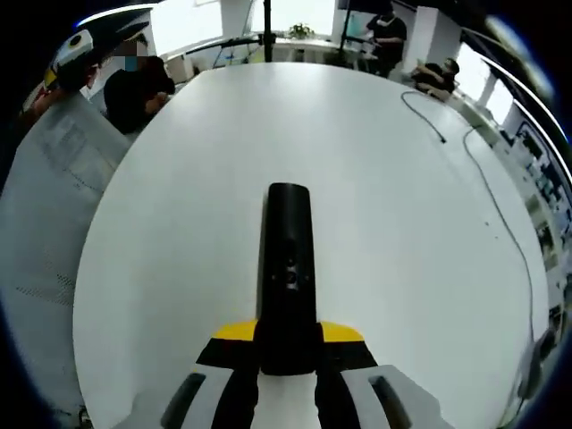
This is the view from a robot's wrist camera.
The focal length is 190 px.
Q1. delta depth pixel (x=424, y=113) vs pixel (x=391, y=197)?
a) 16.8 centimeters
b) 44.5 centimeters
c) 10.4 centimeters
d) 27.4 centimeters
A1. a

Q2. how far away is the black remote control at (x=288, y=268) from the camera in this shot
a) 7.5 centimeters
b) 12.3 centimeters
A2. b

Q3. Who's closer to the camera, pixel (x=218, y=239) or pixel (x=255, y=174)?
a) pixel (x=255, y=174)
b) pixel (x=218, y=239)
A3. b

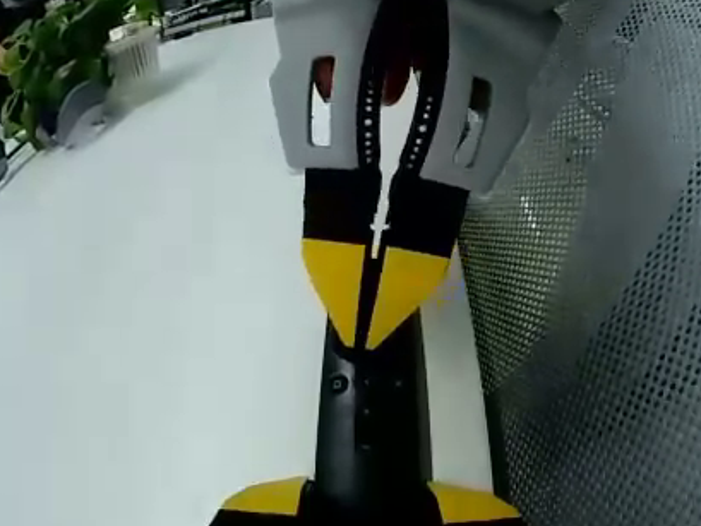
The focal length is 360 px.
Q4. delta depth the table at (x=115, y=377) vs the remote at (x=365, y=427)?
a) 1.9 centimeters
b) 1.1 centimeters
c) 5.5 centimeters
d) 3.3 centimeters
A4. d

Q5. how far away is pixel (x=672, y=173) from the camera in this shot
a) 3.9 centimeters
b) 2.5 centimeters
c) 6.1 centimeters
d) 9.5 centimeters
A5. d

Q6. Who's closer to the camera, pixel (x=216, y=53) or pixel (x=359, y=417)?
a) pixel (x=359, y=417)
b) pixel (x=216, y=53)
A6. a

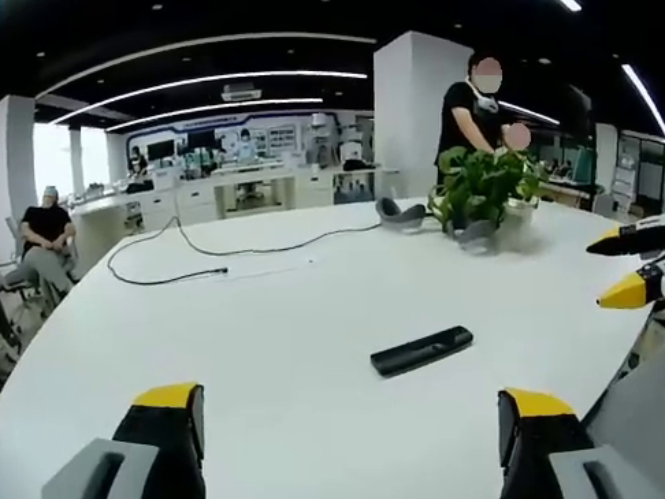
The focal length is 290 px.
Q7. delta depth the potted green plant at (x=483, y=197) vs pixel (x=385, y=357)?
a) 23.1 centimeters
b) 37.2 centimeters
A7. b

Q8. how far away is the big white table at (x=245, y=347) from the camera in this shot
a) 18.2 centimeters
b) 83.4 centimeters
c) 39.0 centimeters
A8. c

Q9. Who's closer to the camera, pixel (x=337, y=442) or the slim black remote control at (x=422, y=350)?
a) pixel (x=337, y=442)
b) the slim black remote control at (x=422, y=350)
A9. a

